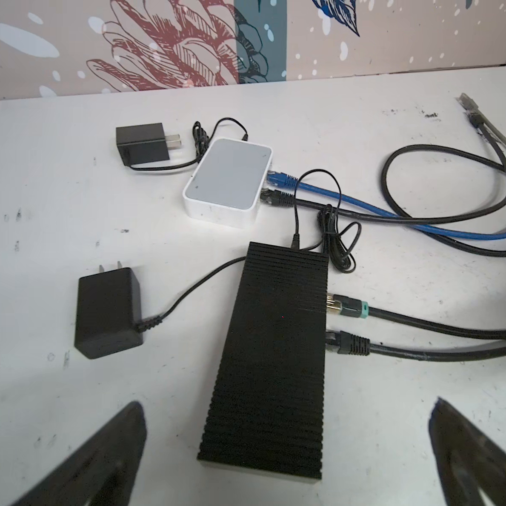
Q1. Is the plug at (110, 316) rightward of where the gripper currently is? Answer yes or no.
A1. No

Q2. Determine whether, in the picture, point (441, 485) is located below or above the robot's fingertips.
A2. In the picture, point (441, 485) is below the robot's fingertips.

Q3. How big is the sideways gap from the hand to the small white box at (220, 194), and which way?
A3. In the left-right direction, the small white box at (220, 194) is displaced from the claw by 58 millimeters to the left.

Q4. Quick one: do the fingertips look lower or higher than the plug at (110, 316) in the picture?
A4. The fingertips are lower in the picture.

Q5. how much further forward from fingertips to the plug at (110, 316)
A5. The approach-axis offset between the TCP and the plug at (110, 316) is 91 millimeters.

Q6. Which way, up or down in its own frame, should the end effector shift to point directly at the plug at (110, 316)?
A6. In the end effector's frame, the vertical direction toward the plug at (110, 316) is down.

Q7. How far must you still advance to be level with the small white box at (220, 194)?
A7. The approach depth from the fingertips to the small white box at (220, 194) is about 204 millimeters.

